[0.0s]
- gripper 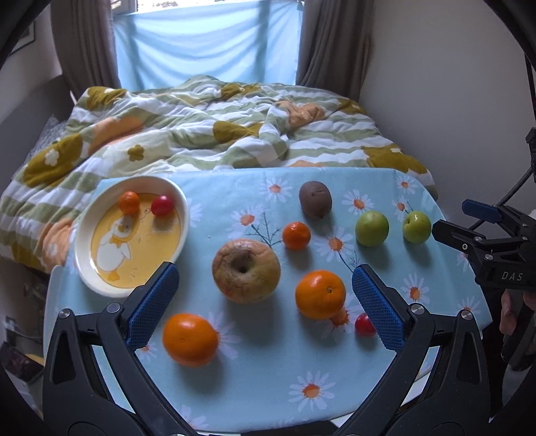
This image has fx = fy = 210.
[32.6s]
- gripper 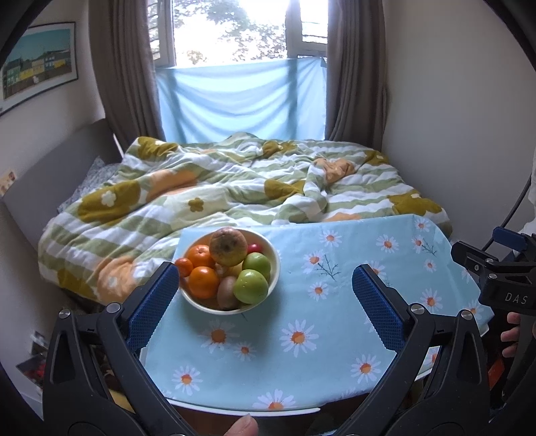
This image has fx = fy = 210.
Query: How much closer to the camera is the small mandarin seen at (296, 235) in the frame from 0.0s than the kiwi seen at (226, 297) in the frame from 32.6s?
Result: 5.3 centimetres
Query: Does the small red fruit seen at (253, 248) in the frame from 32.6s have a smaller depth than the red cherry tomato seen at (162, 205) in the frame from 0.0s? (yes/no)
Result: no
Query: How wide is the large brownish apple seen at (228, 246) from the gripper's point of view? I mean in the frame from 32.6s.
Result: around 7.0 centimetres
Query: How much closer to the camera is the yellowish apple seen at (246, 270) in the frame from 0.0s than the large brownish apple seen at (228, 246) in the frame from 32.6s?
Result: 15.6 centimetres
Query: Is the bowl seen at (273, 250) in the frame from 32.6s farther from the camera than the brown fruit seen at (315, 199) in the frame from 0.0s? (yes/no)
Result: yes
